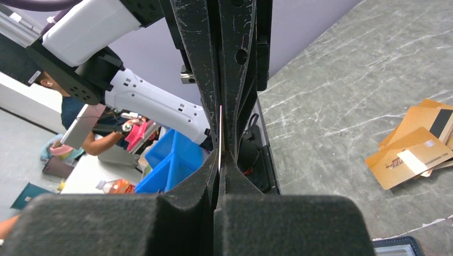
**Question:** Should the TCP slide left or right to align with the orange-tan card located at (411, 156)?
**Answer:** right

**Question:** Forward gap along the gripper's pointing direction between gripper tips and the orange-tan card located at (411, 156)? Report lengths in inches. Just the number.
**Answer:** 3.2

